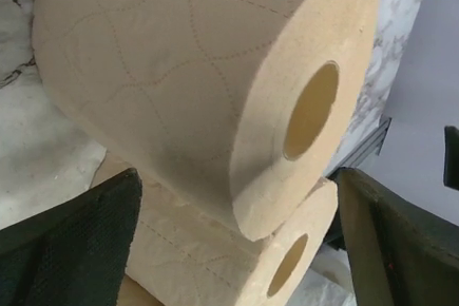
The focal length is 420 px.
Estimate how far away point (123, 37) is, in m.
0.132
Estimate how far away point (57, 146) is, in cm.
19.9
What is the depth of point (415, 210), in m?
0.100
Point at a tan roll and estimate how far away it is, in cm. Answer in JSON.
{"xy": [205, 44], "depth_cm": 11.7}
